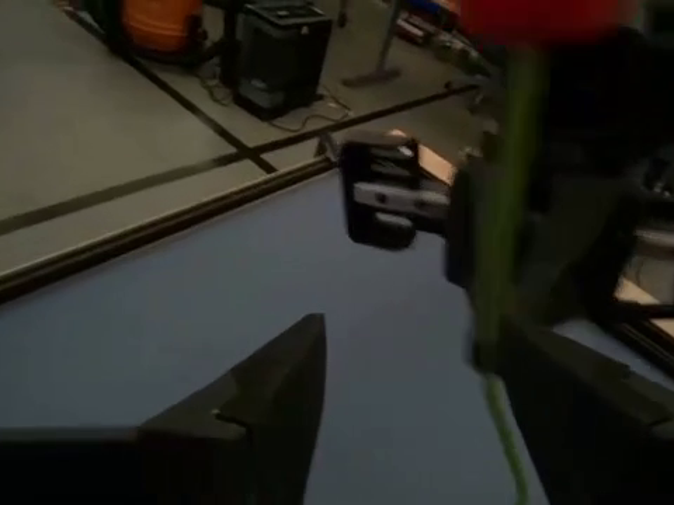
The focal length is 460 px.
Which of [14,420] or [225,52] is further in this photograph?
[225,52]

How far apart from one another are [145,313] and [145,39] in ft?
8.909

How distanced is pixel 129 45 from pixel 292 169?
255.3 centimetres

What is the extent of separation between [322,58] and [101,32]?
1.349m

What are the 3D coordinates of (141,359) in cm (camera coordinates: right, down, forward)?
(-19.8, 10.9, 47.6)

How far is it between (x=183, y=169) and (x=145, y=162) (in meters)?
0.165

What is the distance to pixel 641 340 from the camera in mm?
675

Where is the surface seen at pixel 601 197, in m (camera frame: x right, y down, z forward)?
(0.092, -0.019, 0.151)

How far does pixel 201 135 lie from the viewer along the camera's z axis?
2407mm

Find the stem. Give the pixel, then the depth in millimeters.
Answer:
(496,281), 141 millimeters

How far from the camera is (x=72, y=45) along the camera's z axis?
2.728m

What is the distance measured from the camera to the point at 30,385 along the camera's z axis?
43.4 centimetres

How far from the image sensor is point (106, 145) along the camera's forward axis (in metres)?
2.151

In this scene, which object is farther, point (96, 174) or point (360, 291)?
point (96, 174)

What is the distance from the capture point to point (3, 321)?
0.472 meters

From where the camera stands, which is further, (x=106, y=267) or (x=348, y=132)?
(x=348, y=132)

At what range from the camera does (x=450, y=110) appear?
349.5 centimetres

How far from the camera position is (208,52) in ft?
9.638
